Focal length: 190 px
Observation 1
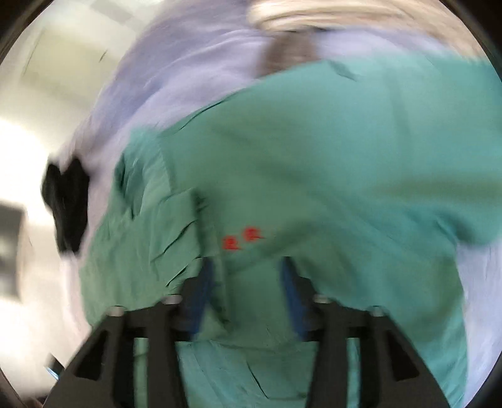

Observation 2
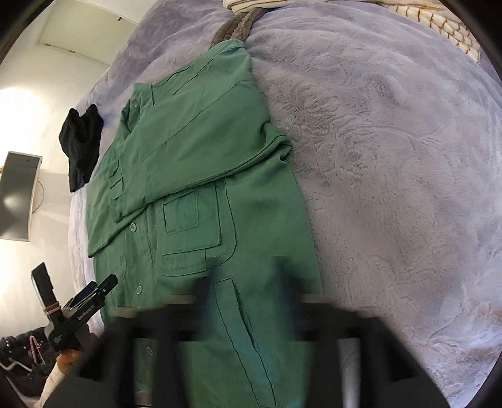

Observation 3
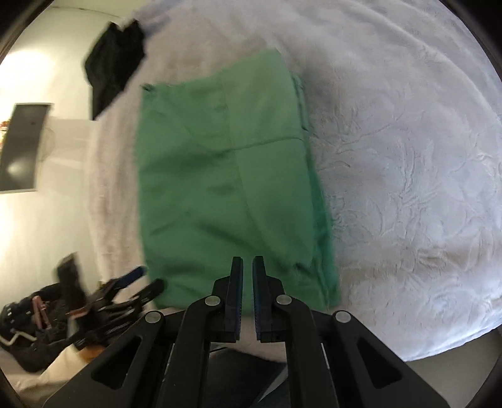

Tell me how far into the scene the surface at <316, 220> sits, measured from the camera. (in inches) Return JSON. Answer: {"value_in": 5.9}
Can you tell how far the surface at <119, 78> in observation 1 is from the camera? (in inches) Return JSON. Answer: {"value_in": 12.6}
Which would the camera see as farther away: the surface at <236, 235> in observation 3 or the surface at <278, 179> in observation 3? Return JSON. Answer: {"value": "surface at <236, 235> in observation 3"}
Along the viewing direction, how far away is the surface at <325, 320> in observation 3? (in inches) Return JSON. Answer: {"value_in": 2.7}
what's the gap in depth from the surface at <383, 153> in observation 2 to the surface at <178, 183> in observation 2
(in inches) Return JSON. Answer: {"value_in": 3.6}
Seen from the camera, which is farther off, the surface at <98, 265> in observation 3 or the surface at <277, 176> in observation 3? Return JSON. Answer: {"value": "surface at <98, 265> in observation 3"}
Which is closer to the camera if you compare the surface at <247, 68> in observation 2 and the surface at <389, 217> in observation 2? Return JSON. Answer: {"value": "surface at <389, 217> in observation 2"}
